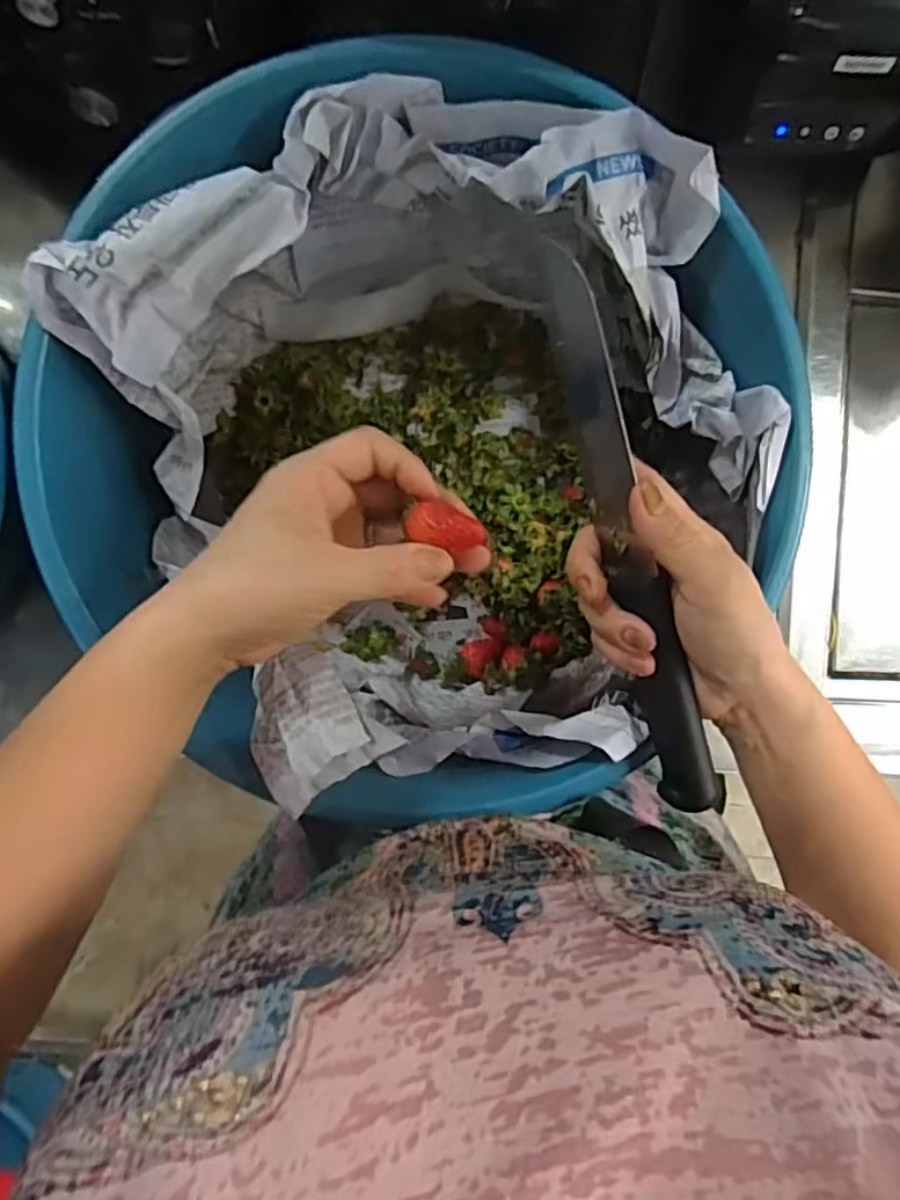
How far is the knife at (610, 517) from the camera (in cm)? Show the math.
Edge pixels: (548, 237), (697, 812)
Physical size across the view ≈ 27.3 cm
Size in the image = √((697 − 548)² + (812 − 237)²) = 594 px
Focal length ≈ 700 px
Distance from the camera = focal length × physical size / size in the image = 700 × 27.3 / 594 = 32.2 cm
